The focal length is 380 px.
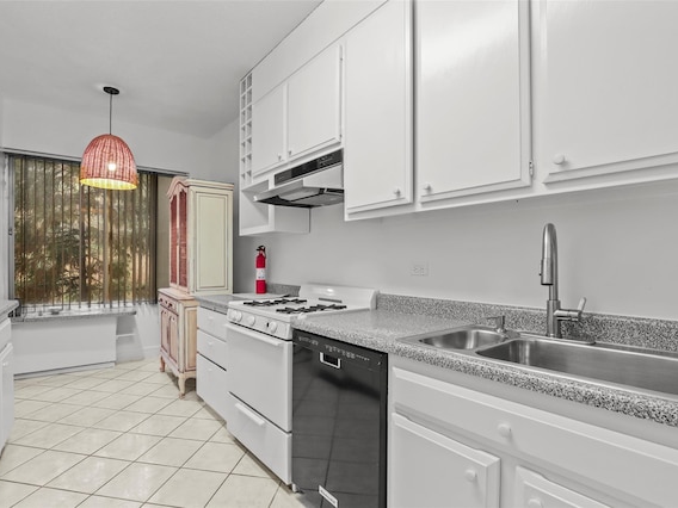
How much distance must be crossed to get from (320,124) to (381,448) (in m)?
1.66

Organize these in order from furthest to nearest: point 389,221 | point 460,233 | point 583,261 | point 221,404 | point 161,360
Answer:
point 161,360 → point 221,404 → point 389,221 → point 460,233 → point 583,261

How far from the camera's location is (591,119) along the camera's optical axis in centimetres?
115

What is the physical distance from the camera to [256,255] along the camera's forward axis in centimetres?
369

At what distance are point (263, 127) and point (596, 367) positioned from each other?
7.86ft

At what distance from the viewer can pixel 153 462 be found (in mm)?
2184

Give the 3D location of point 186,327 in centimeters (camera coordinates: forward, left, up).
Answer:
(317, 127, -61)

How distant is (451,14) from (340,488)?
1947mm

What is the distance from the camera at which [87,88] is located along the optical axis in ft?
10.6

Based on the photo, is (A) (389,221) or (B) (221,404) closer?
(A) (389,221)

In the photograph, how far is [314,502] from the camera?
6.01 feet

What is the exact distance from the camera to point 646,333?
4.28 ft

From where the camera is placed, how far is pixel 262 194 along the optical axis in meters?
2.76

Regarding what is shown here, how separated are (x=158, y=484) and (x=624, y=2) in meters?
2.71

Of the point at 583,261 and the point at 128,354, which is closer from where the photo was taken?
the point at 583,261

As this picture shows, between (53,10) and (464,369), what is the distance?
9.53ft

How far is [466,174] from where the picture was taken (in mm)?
1467

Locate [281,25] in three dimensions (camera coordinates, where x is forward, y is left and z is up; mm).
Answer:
(2429, 370, 1450)

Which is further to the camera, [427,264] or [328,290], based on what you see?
[328,290]

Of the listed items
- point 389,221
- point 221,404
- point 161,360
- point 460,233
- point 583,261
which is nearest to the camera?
point 583,261

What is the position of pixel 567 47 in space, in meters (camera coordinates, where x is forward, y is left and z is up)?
(1.20, -0.70, 0.63)

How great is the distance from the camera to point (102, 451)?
229 cm

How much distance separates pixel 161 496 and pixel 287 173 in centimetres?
189
